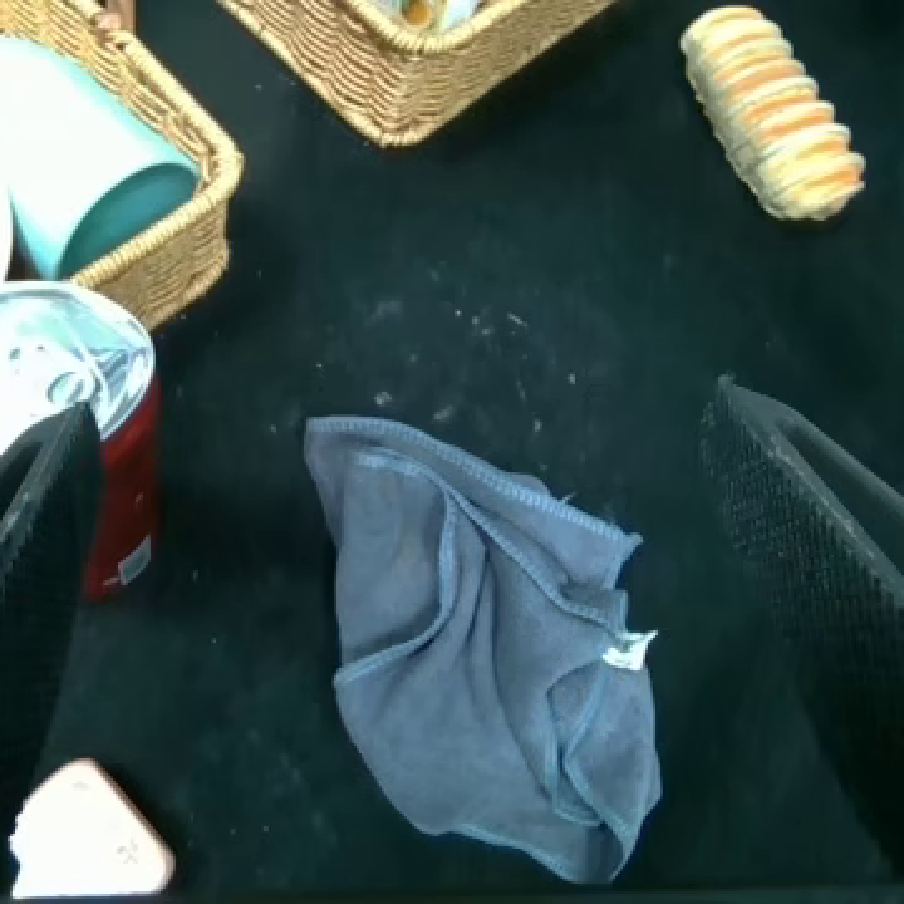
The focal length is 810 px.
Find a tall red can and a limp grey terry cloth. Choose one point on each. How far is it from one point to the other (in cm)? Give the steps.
Tall red can: pixel (41, 350), depth ~ 20.6 cm
Limp grey terry cloth: pixel (493, 689), depth ~ 30.7 cm
Difference across the image ~ 17.8 cm
Depth difference = 30.7 - 20.6 = 10.1 cm
Straight-line distance = sqrt(difference across the image**2 + depth difference**2) = sqrt(17.8**2 + 10.1**2) = 20.5 cm
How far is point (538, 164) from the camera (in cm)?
45.6
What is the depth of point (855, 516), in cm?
9.1
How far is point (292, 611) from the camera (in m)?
0.338
